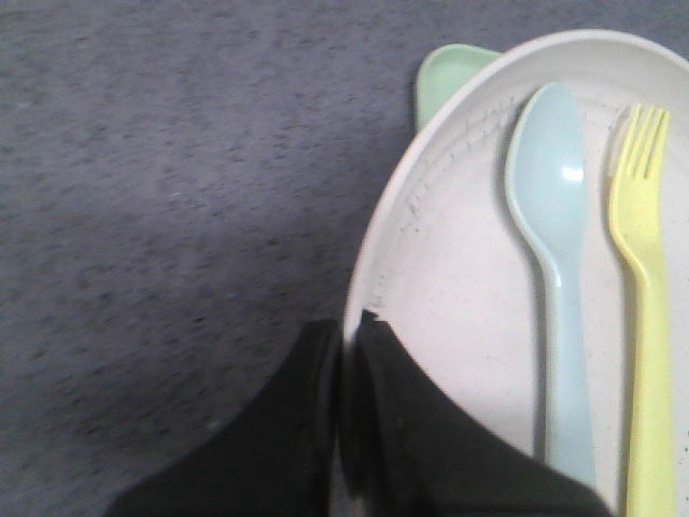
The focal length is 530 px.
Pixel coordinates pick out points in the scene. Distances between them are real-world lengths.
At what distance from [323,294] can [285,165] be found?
69 mm

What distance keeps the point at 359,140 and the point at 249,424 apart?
0.754ft

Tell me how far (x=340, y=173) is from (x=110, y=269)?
0.121m

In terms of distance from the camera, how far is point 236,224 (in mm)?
249

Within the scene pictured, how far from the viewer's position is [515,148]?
0.179 m

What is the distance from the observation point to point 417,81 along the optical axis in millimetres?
309

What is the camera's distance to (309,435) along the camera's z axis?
73 mm

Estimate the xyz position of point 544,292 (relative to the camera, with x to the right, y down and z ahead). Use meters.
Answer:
(0.070, 0.020, 0.187)

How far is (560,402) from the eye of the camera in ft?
0.586

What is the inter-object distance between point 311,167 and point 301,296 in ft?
0.226

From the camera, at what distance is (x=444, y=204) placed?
0.555 ft

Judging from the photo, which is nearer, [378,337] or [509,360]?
[378,337]

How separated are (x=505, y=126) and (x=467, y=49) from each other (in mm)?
167

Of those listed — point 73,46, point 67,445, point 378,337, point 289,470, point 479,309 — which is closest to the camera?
point 289,470

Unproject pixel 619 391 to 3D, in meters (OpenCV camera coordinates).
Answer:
(0.099, 0.057, 0.192)

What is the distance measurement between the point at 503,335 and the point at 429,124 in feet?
0.258

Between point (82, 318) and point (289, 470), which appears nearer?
point (289, 470)

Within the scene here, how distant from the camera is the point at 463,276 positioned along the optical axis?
17.0 centimetres

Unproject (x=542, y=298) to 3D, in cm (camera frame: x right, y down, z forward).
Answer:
(6.9, 2.3, 18.6)

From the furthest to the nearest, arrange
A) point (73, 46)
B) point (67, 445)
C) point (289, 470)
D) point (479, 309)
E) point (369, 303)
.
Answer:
point (73, 46), point (67, 445), point (479, 309), point (369, 303), point (289, 470)

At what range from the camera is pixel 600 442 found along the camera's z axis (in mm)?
188

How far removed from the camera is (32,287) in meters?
0.210

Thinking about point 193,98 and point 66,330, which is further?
point 193,98
